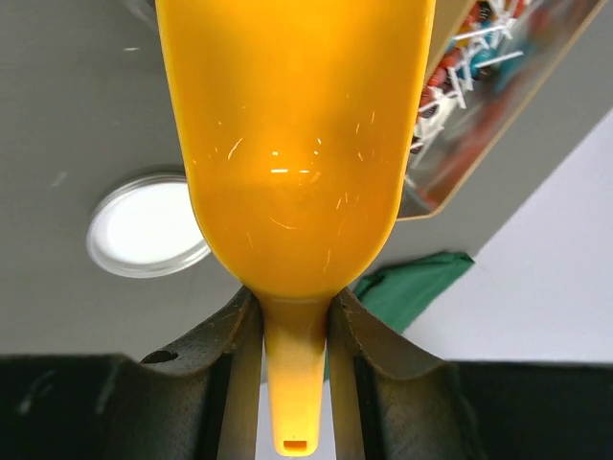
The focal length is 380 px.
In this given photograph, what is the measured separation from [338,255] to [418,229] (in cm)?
36.6

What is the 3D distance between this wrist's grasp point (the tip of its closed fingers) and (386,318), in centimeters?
46.6

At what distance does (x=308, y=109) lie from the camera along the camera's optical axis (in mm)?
95

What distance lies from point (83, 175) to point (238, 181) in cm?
13.9

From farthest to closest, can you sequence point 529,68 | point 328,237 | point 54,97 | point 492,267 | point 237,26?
1. point 492,267
2. point 529,68
3. point 54,97
4. point 328,237
5. point 237,26

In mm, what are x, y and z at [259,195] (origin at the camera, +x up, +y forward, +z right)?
(11, 104, -13)

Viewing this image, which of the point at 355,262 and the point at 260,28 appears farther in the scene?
the point at 355,262

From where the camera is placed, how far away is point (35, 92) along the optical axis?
15.9 cm

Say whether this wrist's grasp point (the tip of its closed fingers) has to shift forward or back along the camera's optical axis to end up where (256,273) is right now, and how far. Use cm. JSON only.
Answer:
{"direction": "back", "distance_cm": 3.6}

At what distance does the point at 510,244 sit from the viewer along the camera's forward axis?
2.007 feet

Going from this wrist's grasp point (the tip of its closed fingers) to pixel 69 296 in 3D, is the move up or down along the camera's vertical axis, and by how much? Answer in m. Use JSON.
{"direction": "down", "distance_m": 0.024}

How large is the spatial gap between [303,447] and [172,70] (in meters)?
0.142

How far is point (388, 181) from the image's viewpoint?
0.344ft

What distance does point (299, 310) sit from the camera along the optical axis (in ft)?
0.389

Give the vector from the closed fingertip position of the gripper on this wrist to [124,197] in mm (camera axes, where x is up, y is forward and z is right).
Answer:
(40, 66, -101)

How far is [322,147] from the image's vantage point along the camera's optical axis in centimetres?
10.0

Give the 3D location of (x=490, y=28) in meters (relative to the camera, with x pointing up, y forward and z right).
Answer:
(0.130, 0.235, 0.117)

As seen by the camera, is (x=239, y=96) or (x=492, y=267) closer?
(x=239, y=96)

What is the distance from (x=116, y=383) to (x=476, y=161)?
30.4cm

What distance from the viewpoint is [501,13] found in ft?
0.762

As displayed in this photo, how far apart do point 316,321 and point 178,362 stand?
6.0cm

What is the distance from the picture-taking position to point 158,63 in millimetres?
175

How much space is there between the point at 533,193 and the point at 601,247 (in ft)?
0.381

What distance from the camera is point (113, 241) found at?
0.237 m

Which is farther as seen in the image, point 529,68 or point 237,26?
point 529,68

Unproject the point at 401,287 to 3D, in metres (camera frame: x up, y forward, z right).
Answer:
(-0.073, 0.513, 0.130)

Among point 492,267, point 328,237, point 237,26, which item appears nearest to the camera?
point 237,26
